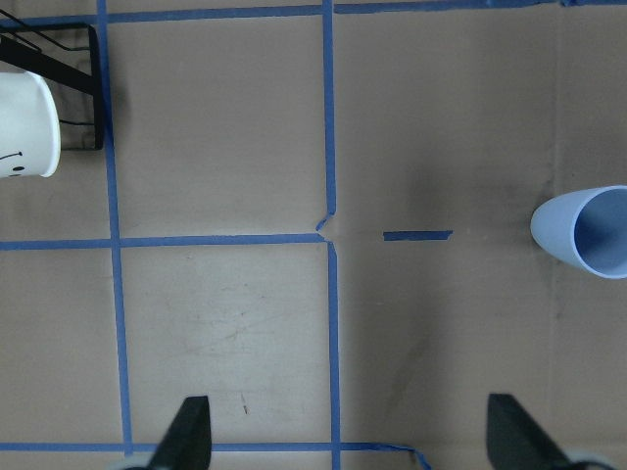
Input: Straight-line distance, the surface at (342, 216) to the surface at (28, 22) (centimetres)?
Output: Approx. 39.8cm.
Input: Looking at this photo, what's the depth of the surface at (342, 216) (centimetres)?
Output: Approx. 49.3cm.
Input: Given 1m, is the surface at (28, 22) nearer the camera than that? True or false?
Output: True.
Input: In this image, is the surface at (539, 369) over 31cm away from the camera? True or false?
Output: True.
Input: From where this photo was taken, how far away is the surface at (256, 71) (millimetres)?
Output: Approx. 482mm.
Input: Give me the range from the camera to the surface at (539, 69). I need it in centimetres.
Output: Approx. 47.2cm.
